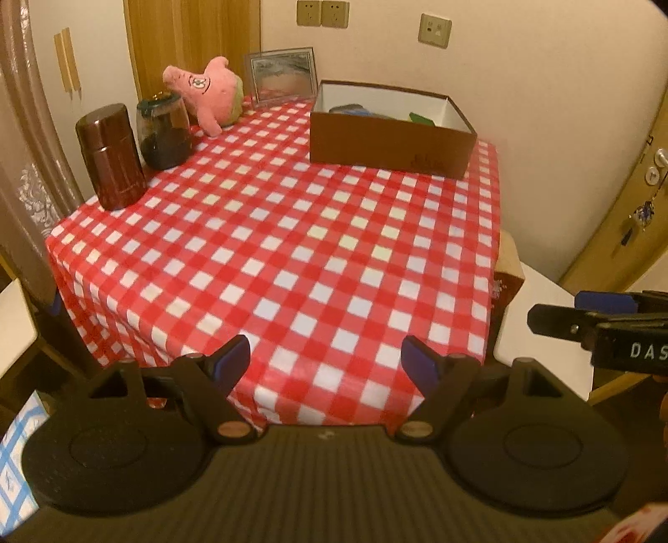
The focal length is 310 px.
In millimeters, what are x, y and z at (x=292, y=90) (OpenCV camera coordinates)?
(-100, -528, 833)

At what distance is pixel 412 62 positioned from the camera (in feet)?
2.371

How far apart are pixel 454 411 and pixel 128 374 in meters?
0.093

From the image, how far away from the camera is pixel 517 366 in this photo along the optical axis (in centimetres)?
8.1

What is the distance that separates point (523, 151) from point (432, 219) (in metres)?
0.520

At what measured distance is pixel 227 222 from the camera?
50.1 centimetres

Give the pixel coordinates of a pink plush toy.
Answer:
[209, 90]

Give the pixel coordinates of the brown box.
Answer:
[388,144]

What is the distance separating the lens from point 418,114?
0.740 meters

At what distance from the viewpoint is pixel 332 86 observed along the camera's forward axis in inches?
27.85

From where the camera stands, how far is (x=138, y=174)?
52.1 cm

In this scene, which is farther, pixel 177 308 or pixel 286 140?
pixel 286 140

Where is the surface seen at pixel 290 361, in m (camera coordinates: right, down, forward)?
(-0.040, 0.110, 0.343)

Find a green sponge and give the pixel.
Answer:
(422, 118)

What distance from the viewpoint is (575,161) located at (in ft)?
2.194

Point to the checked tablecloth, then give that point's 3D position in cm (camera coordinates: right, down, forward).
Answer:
(292,234), at (-5.2, -4.9, 48.8)

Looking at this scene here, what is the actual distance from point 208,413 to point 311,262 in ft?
1.262

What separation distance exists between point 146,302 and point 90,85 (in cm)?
74.6

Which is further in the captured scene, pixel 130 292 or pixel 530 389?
pixel 130 292

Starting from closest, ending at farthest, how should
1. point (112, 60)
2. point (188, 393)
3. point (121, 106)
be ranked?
point (188, 393), point (121, 106), point (112, 60)

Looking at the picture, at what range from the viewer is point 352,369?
0.341 m
